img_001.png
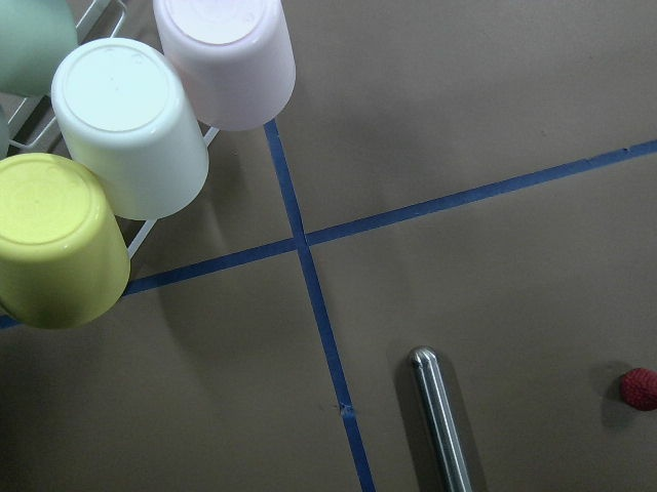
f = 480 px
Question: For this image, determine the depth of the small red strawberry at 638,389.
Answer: approximately 34.8 centimeters

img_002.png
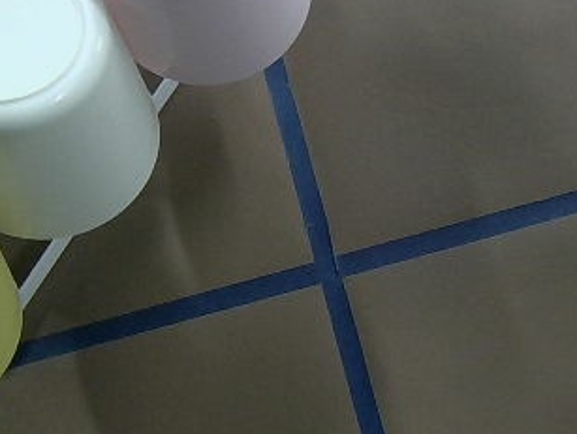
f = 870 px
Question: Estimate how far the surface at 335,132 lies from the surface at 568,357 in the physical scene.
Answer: approximately 14.2 centimeters

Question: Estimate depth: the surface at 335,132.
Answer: approximately 38.5 centimeters

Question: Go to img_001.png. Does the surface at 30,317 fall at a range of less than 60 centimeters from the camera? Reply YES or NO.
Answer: YES

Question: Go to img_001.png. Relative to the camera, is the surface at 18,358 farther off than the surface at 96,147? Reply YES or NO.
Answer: YES

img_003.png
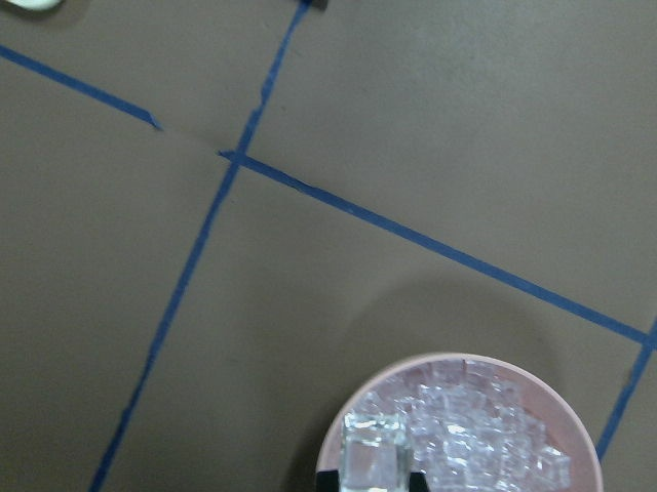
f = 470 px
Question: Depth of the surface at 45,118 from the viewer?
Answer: approximately 44.5 centimeters

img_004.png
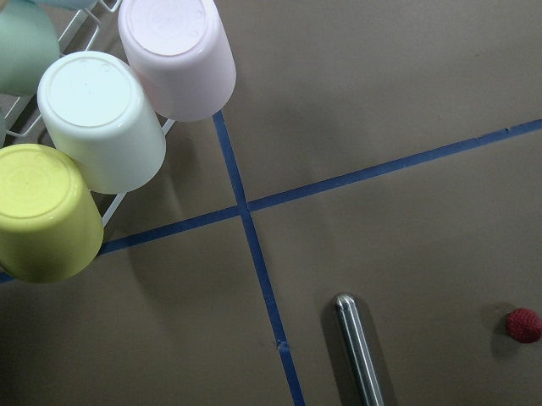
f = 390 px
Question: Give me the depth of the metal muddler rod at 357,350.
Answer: approximately 35.3 centimeters

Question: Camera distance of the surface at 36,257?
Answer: approximately 24.0 centimeters

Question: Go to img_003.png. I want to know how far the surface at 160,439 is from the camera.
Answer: approximately 44.6 centimeters

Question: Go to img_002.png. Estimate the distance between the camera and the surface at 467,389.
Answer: approximately 37.1 centimeters

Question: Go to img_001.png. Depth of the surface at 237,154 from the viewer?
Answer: approximately 36.7 centimeters

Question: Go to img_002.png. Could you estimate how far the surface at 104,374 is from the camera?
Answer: approximately 39.1 centimeters

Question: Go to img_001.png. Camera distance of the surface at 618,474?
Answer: approximately 36.8 centimeters

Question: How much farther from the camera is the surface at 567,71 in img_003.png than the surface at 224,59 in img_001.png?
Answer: 20.3 centimeters

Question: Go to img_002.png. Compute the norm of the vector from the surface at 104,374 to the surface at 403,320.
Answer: approximately 13.1 centimeters

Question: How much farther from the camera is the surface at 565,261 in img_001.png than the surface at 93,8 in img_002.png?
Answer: 12.2 centimeters

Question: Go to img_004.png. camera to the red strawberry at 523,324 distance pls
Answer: approximately 35.0 centimeters

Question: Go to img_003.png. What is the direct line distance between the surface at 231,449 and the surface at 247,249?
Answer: approximately 18.8 centimeters

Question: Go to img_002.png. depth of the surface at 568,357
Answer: approximately 36.7 centimeters

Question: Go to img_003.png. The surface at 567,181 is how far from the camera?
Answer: approximately 42.4 centimeters

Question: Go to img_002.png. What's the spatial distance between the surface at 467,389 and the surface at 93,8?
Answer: approximately 22.2 centimeters

